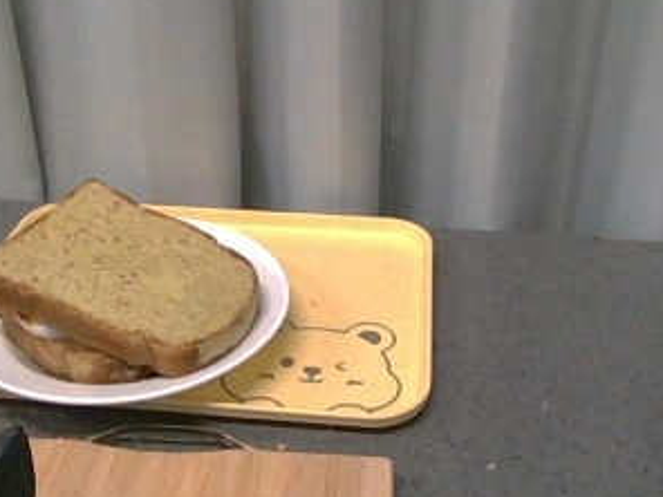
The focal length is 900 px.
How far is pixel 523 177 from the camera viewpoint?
71.2cm

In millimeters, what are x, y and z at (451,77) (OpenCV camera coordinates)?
(91, -130, 680)

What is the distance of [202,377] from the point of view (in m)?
0.49

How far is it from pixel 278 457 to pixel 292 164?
0.31m

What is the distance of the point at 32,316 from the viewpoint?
0.50 m

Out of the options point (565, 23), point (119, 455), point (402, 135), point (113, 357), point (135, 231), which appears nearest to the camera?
point (119, 455)

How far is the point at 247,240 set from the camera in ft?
2.02

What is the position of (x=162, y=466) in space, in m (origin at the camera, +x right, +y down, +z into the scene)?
(-0.087, 0.112, 0.455)

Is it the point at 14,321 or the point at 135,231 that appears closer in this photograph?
the point at 14,321

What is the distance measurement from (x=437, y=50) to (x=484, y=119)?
6.3 centimetres

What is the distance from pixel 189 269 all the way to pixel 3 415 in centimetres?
13.7

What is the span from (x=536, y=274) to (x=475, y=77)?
0.15m

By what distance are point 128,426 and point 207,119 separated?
0.908ft

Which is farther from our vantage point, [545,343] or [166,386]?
[545,343]

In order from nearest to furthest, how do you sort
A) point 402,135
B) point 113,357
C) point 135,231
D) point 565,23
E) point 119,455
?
point 119,455, point 113,357, point 135,231, point 565,23, point 402,135

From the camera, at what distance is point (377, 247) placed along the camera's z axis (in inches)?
26.81

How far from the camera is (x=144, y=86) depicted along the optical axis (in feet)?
2.19

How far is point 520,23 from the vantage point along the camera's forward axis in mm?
632

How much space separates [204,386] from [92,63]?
0.29 meters

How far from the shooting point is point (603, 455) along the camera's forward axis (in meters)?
0.49

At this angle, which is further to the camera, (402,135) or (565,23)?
(402,135)

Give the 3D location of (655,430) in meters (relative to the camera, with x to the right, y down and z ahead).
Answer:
(0.183, 0.104, 0.509)

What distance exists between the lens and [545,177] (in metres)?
0.73
